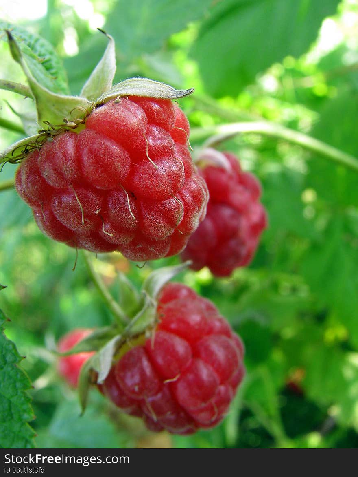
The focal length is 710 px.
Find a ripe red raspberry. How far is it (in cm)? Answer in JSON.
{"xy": [118, 182], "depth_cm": 7.2}
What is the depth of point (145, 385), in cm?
9.0
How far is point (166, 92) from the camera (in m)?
0.072
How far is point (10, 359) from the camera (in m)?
0.079
